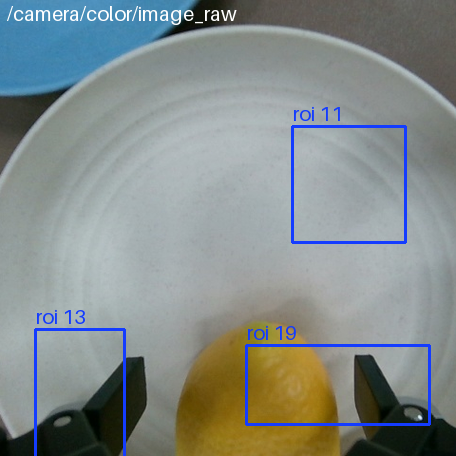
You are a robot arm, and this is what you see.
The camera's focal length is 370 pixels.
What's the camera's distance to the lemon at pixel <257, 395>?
125 mm.
